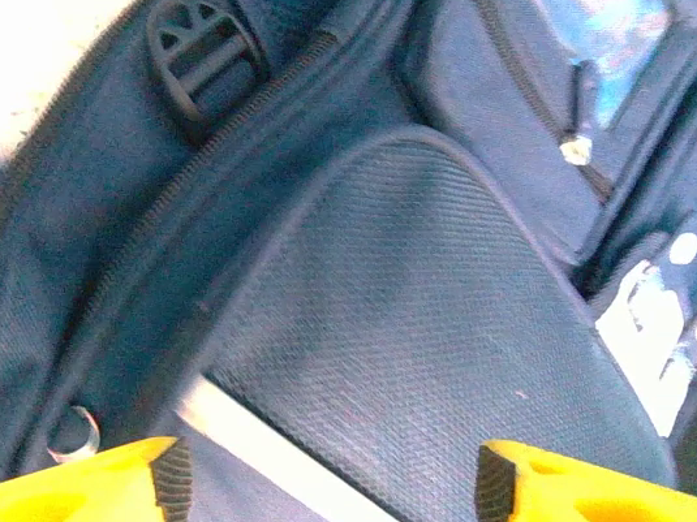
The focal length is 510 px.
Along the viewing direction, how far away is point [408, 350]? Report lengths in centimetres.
17.0 cm
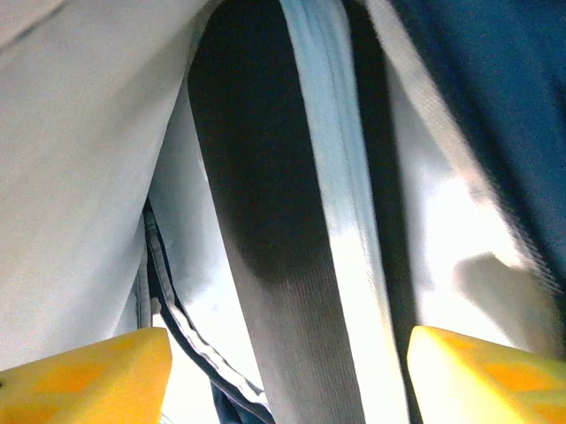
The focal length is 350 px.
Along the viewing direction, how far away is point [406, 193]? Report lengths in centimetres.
10.2 cm
